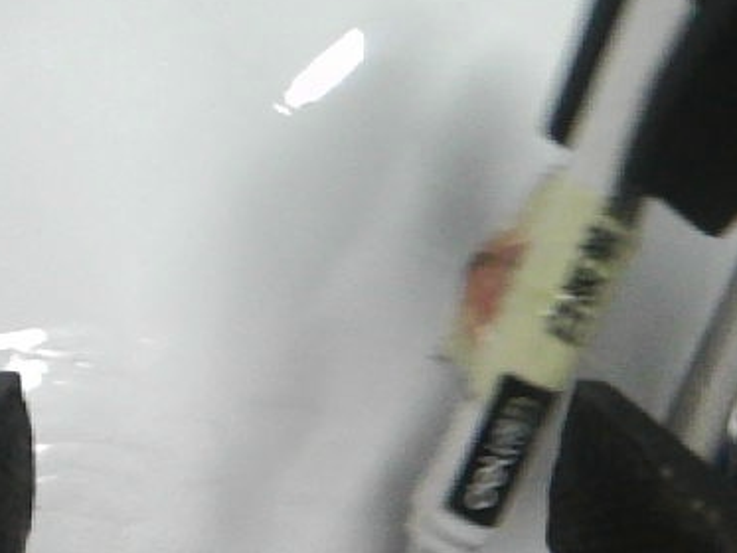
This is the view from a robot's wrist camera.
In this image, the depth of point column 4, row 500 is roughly 4 inches.
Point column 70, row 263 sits 8 inches from the camera.
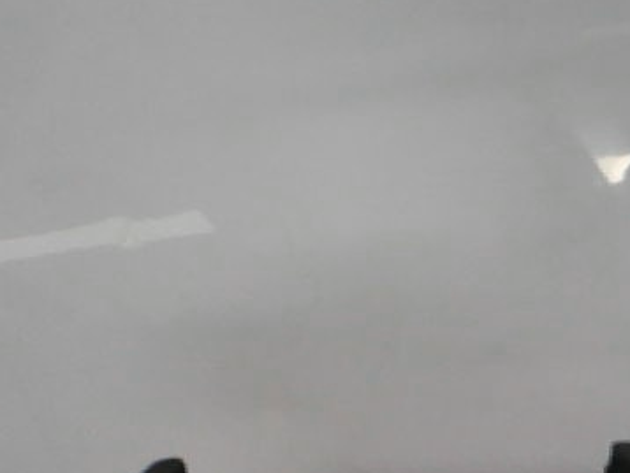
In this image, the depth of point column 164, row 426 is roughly 8 inches.
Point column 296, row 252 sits 7 inches from the camera.
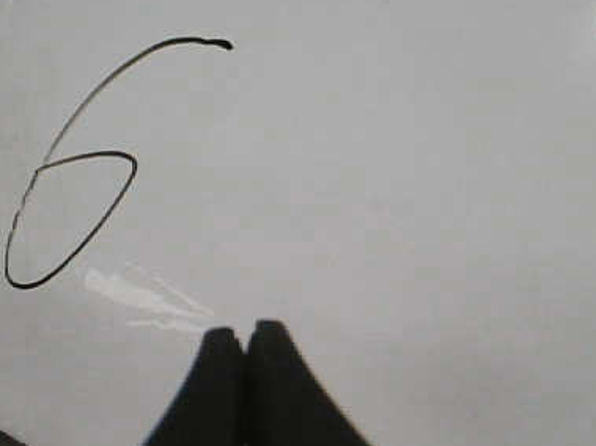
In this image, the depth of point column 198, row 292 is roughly 11 inches.
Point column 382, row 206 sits 10 inches from the camera.
